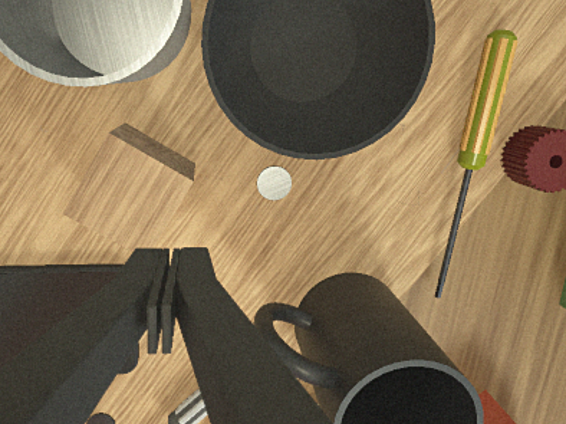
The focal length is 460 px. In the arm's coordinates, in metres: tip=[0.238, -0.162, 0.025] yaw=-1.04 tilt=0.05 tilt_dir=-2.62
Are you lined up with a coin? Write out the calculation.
Coin: pixel (273, 183)
Spot straight below the gripper: (183, 197)
Error right in the picture ≈ 0.050 m
Error up in the picture ≈ -0.003 m
Picture right, in the arm's axes = (cos(yaw), sin(yaw)) = (cos(-1.04), sin(-1.04)) = (0.506, -0.862)
Picture up, in the arm's axes = (-sin(yaw), cos(yaw)) = (0.862, 0.506)
Move = error right · picture right + error up · picture up = 0.050 · (0.506, -0.862) + (-0.003) · (0.862, 0.506) = (0.023, -0.045) m
New position = tip + move = (0.238, -0.162) + (0.023, -0.045) = (0.261, -0.207) m
Distance to move = √(0.023² + (-0.045)²) = 0.051 m
Lined up (within 0.02 m)? 0.051 ≥ 0.02, so no
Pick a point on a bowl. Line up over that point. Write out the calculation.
Bowl: pixel (318, 38)
Spot straight below the gripper: (183, 197)
Error right in the picture ≈ 0.072 m
Error up in the picture ≈ 0.079 m
Picture right, in the arm's axes = (cos(yaw), sin(yaw)) = (cos(-1.04), sin(-1.04)) = (0.506, -0.862)
Picture up, in the arm's axes = (-sin(yaw), cos(yaw)) = (0.862, 0.506)
Move = error right · picture right + error up · picture up = 0.072 · (0.506, -0.862) + 0.079 · (0.862, 0.506) = (0.105, -0.022) m
New position = tip + move = (0.238, -0.162) + (0.105, -0.022) = (0.343, -0.184) m
Distance to move = √(0.105² + (-0.022)²) = 0.107 m
Lined up already (within 0.02 m)? 0.107 ≥ 0.02, so no
